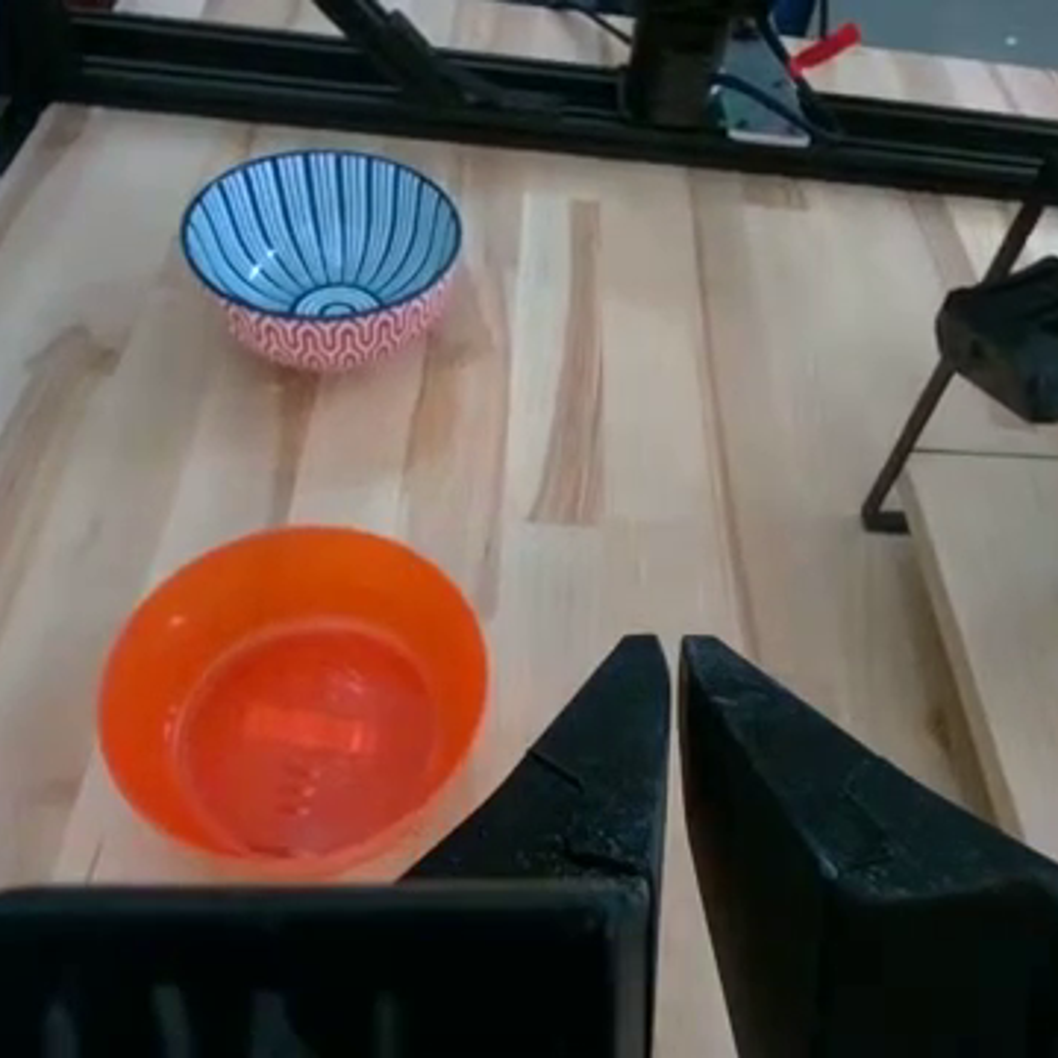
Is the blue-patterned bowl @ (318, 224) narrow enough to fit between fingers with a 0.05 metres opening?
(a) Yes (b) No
(b) No
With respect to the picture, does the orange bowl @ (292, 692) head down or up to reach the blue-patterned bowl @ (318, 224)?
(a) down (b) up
(b) up
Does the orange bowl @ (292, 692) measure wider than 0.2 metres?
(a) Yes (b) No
(b) No
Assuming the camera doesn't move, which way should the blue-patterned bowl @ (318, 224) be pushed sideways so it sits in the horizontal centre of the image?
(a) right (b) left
(a) right
